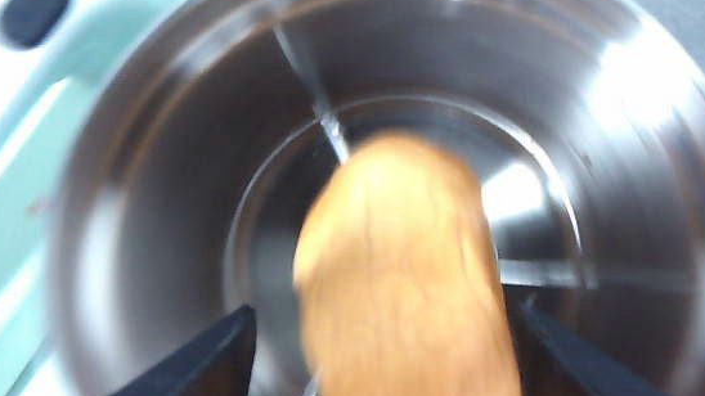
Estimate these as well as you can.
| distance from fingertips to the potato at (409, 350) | 0.8 centimeters. |
